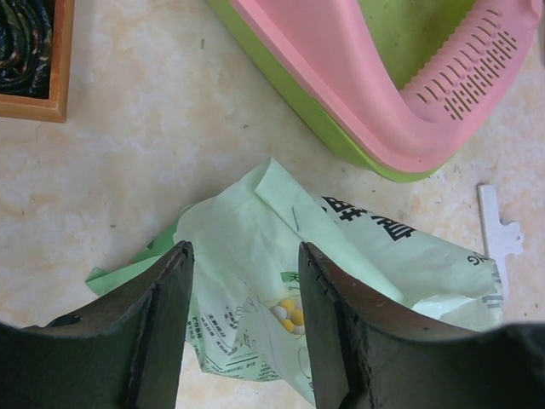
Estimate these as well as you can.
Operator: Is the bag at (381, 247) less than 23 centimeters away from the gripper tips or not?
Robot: Yes
